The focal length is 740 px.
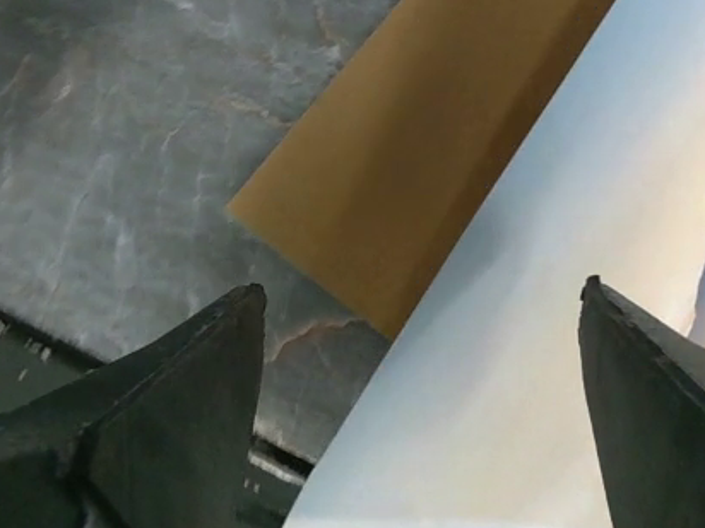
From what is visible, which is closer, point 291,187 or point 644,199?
point 291,187

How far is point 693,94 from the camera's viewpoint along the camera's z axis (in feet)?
0.775

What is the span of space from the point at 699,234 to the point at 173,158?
6.87 inches

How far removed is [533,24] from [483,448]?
137 mm

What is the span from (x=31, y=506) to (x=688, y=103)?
0.233m

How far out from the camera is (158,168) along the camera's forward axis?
0.211m

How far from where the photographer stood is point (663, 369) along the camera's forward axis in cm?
9.5

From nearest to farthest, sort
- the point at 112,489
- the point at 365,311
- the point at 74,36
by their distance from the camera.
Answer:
the point at 112,489 → the point at 74,36 → the point at 365,311

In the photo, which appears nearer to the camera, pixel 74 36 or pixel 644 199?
pixel 74 36

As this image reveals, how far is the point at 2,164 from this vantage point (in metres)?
0.203

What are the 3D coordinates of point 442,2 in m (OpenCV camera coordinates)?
(0.027, -0.079, 0.216)

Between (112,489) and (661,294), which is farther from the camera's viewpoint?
(661,294)

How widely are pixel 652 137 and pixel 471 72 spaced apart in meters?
0.067

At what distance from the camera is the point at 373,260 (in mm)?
226

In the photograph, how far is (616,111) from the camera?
23.2cm

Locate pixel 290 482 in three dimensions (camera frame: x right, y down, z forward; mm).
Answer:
(-18, 67, 233)

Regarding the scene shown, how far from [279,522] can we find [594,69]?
0.567 ft

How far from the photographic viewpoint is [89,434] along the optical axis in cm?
8.0

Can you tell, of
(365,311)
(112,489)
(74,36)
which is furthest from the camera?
(365,311)

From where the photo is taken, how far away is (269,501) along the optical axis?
23.2 centimetres

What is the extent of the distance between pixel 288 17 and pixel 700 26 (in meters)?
0.137

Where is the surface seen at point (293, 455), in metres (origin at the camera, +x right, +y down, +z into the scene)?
(-0.017, 0.058, 0.233)

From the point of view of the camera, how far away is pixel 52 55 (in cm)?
20.1
